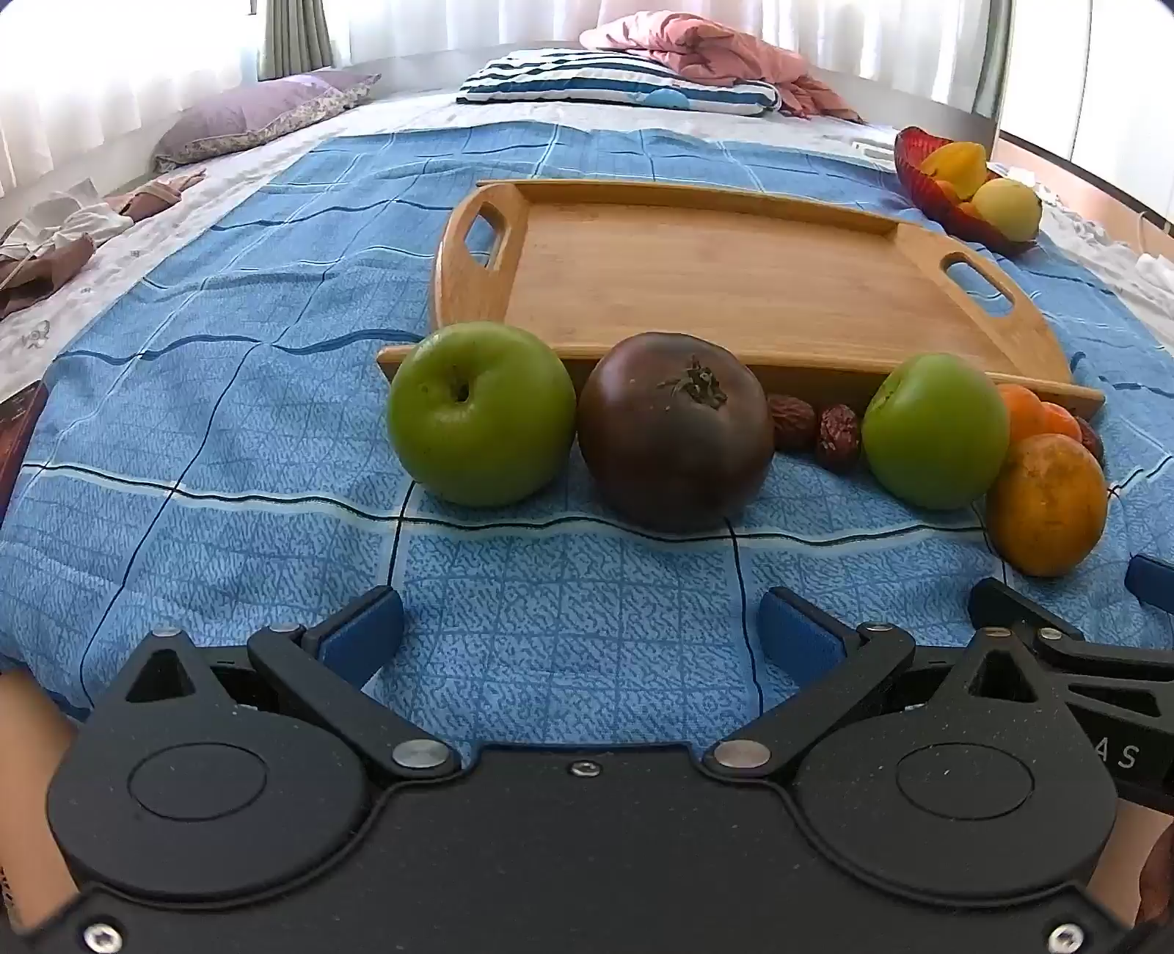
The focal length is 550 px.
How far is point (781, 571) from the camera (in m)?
0.159
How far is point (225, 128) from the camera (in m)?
0.865
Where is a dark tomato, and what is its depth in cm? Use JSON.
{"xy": [676, 430], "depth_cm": 15.4}
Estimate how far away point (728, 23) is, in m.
1.225
